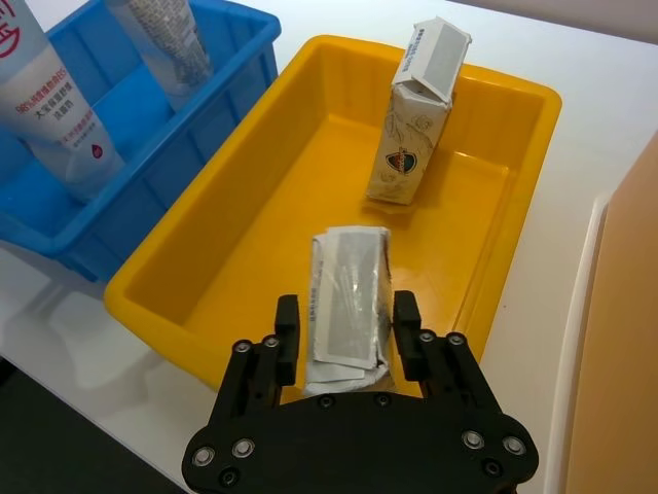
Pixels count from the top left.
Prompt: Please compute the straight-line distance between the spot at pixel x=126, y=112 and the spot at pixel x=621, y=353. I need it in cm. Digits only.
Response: 40.6

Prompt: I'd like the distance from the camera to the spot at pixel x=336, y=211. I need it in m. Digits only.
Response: 0.296

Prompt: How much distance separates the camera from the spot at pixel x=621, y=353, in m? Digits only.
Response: 0.179

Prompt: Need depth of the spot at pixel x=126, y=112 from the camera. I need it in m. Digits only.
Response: 0.368

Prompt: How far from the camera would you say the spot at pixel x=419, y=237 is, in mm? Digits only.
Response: 280

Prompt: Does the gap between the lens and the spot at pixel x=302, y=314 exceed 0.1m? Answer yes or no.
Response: Yes

